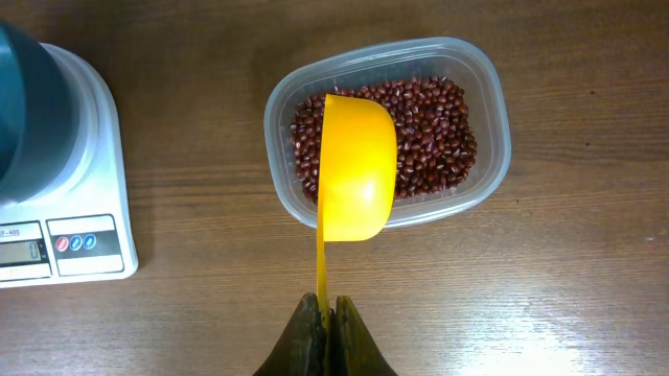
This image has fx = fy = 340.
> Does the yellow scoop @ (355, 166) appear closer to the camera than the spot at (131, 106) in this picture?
Yes.
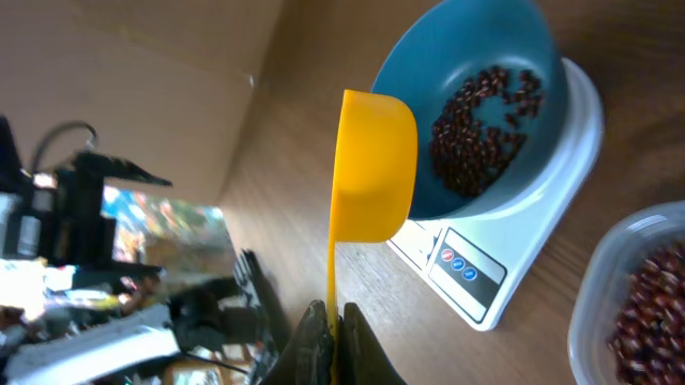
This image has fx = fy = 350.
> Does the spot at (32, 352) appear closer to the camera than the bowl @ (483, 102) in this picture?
No.
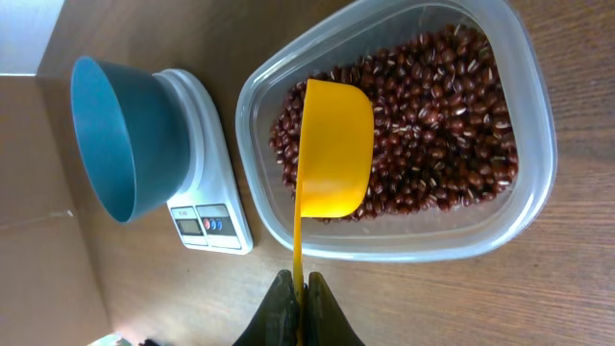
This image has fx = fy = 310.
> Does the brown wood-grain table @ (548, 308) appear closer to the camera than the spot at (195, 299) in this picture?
Yes.
